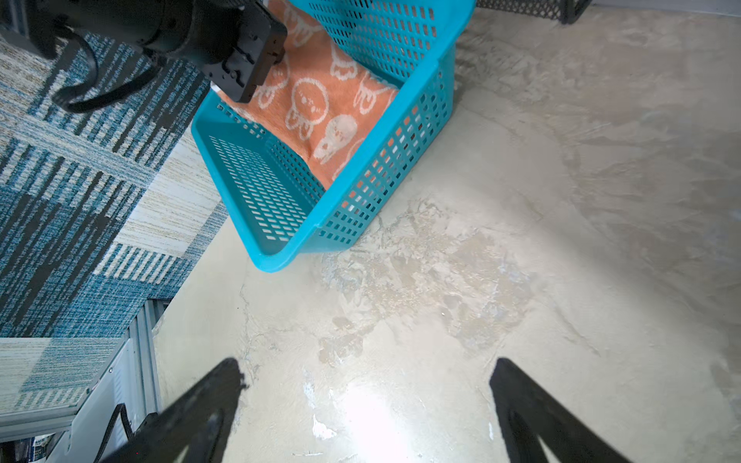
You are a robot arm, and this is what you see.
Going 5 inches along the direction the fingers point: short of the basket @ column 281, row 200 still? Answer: Yep
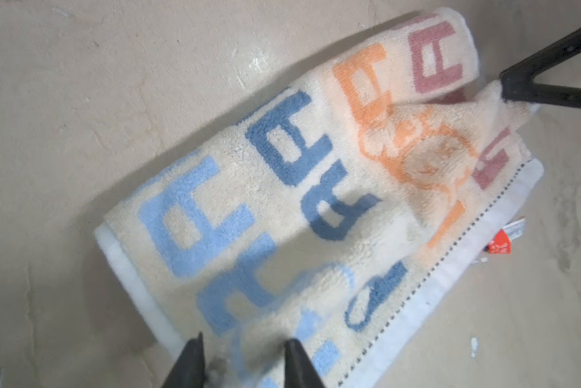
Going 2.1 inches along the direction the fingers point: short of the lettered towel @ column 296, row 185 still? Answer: Yep
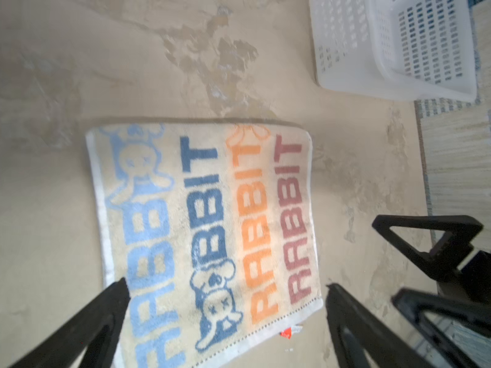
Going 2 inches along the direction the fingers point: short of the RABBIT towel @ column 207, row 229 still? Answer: Yep
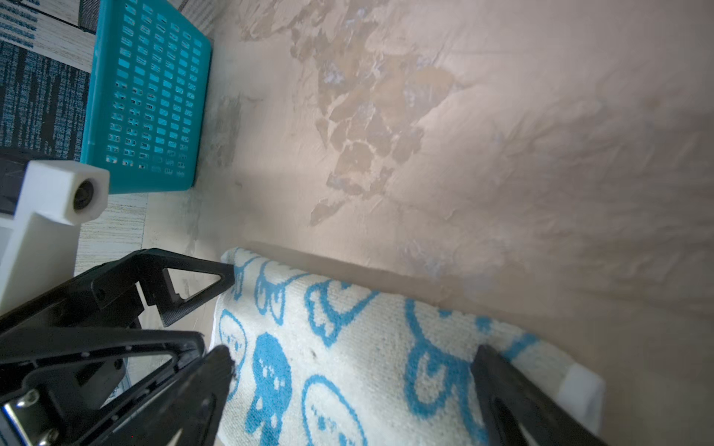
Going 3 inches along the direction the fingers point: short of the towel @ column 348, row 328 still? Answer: Nope
